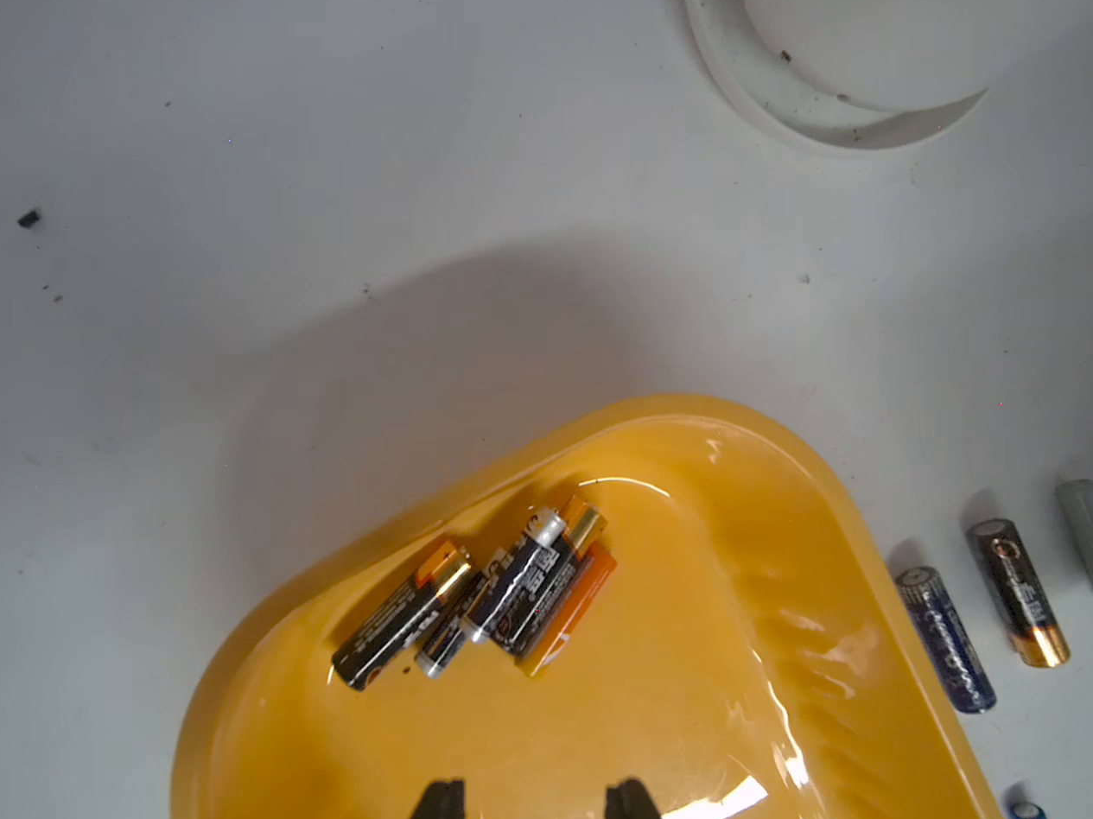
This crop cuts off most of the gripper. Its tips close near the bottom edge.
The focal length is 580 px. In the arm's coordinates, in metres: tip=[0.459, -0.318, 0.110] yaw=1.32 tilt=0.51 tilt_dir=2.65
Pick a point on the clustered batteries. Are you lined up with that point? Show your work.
Clustered batteries: pixel (509, 596)
Spot straight below the gripper: (505, 659)
Offset right in the picture ≈ 0.001 m
Offset up in the picture ≈ 0.019 m
Picture right, in the arm's axes = (cos(yaw), sin(yaw)) = (cos(1.32), sin(1.32)) = (0.248, 0.969)
Picture up, in the arm's axes = (-sin(yaw), cos(yaw)) = (-0.969, 0.248)
Move = offset right · picture right + offset up · picture up = 0.001 · (0.248, 0.969) + 0.019 · (-0.969, 0.248) = (-0.018, 0.006) m
New position = tip + move = (0.459, -0.318) + (-0.018, 0.006) = (0.441, -0.312) m
Distance to move = √((-0.018)² + 0.006²) = 0.019 m
Lined up (within 0.02 m)? 0.019 < 0.02, so yes
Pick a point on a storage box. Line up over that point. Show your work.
Storage box: pixel (616, 712)
Spot straight below the gripper: (505, 659)
Offset right in the picture ≈ 0.037 m
Offset up in the picture ≈ -0.020 m
Picture right, in the arm's axes = (cos(yaw), sin(yaw)) = (cos(1.32), sin(1.32)) = (0.248, 0.969)
Picture up, in the arm's axes = (-sin(yaw), cos(yaw)) = (-0.969, 0.248)
Move = offset right · picture right + offset up · picture up = 0.037 · (0.248, 0.969) + (-0.020) · (-0.969, 0.248) = (0.029, 0.031) m
New position = tip + move = (0.459, -0.318) + (0.029, 0.031) = (0.488, -0.287) m
Distance to move = √(0.029² + 0.031²) = 0.042 m
Lined up already (within 0.02 m)? 0.042 ≥ 0.02, so no
